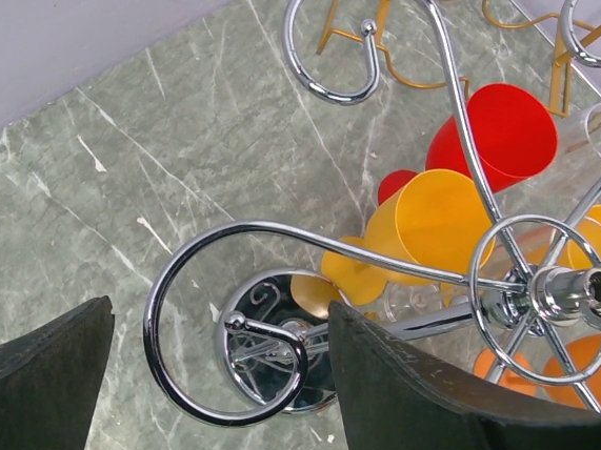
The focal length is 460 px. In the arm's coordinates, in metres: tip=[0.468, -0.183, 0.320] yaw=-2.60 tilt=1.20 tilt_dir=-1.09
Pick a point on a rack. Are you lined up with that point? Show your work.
Rack: at (545, 294)
Where the gripper would land if lowered vertically: (179, 367)
Error right in the image: about 0.104 m
Error up in the image: about 0.004 m
Image right, in the arm's axes = (cos(yaw), sin(yaw)) = (cos(-2.60), sin(-2.60)) = (-0.857, -0.516)
Image up, in the arm's axes = (-sin(yaw), cos(yaw)) = (0.516, -0.857)
Move = error right * image right + error up * image up = 0.104 * (-0.857, -0.516) + 0.004 * (0.516, -0.857) = (-0.087, -0.057) m
Goal = tip + move = (0.468, -0.183) + (-0.087, -0.057) = (0.381, -0.240) m
Length of the move = sqrt((-0.087)^2 + (-0.057)^2) = 0.104 m
Lined up (within 0.02 m)? 0.104 >= 0.02, so no
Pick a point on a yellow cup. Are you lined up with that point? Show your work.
Yellow cup: at (428, 225)
Where the gripper would land if lowered vertically: (179, 367)
Error right in the image: about 0.206 m
Error up in the image: about 0.118 m
Image right, in the arm's axes = (cos(yaw), sin(yaw)) = (cos(-2.60), sin(-2.60)) = (-0.857, -0.516)
Image up, in the arm's axes = (-sin(yaw), cos(yaw)) = (0.516, -0.857)
Move = error right * image right + error up * image up = 0.206 * (-0.857, -0.516) + 0.118 * (0.516, -0.857) = (-0.116, -0.207) m
Goal = tip + move = (0.468, -0.183) + (-0.116, -0.207) = (0.352, -0.390) m
Length of the move = sqrt((-0.116)^2 + (-0.207)^2) = 0.237 m
Lined up (within 0.02 m)? 0.237 >= 0.02, so no
